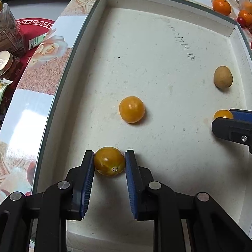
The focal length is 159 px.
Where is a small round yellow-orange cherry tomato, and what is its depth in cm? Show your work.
Location: (109, 161)
Endpoints: (109, 146), (109, 176)
Size in pixels = 176 - 146 = 30 px
Actual size ~ 2.3 cm
Depth = focal length * actual size / size in pixels = 159 * 2.3 / 30 = 12.2 cm
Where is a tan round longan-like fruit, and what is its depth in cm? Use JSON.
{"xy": [223, 77], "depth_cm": 13.4}
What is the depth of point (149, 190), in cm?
7.4
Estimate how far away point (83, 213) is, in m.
0.067
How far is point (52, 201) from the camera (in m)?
0.065
